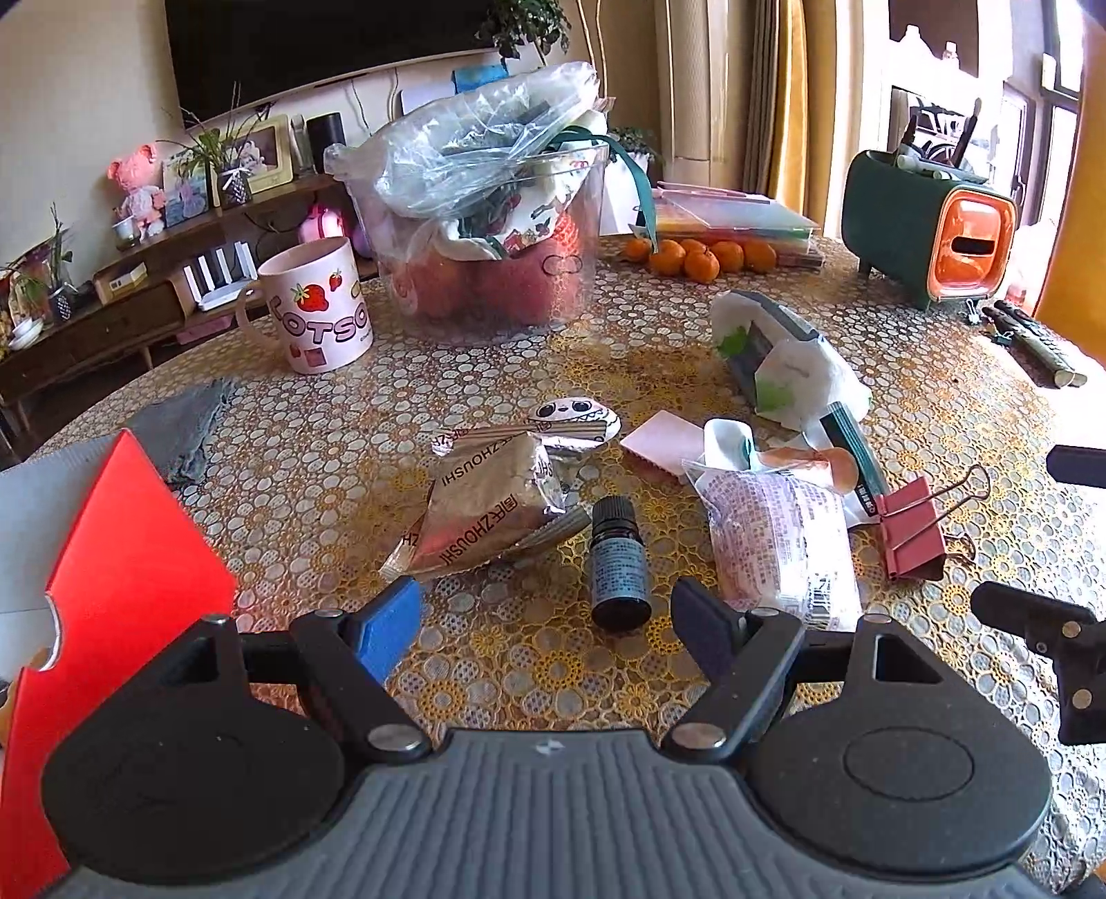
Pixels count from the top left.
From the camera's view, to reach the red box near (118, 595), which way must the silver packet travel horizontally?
Left.

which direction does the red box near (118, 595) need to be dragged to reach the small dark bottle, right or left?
Right.

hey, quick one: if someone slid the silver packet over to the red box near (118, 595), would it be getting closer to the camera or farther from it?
Closer.

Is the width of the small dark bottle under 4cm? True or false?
True.

